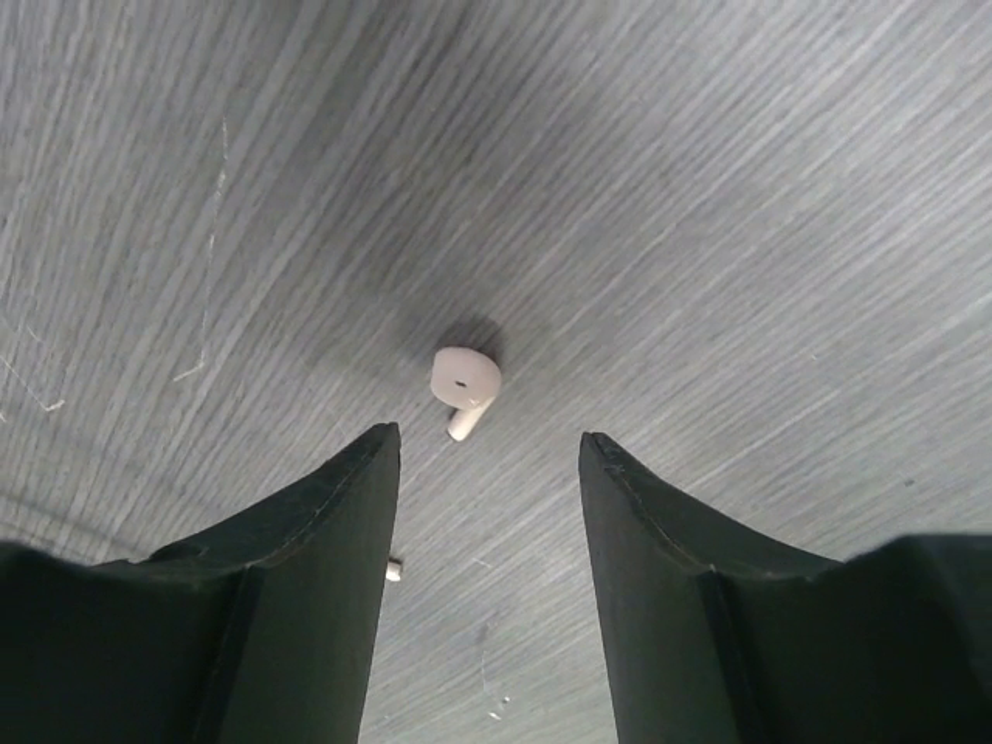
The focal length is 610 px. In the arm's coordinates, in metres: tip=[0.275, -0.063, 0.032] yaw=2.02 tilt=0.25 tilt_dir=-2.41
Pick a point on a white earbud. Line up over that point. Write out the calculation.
White earbud: at (467, 378)
Where the gripper would land: (493, 392)
Error right in the picture ≈ -0.006 m
Error up in the picture ≈ 0.014 m
Picture right, in the arm's axes = (cos(yaw), sin(yaw)) = (cos(2.02), sin(2.02)) = (-0.434, 0.901)
Picture up, in the arm's axes = (-sin(yaw), cos(yaw)) = (-0.901, -0.434)
Move = error right × picture right + error up × picture up = -0.006 × (-0.434, 0.901) + 0.014 × (-0.901, -0.434) = (-0.010, -0.011) m
Target = tip + move = (0.275, -0.063) + (-0.010, -0.011) = (0.265, -0.074) m
Length of the move = √((-0.010)² + (-0.011)²) = 0.015 m
Already lined up (within 0.02 m)? 0.015 < 0.02, so yes
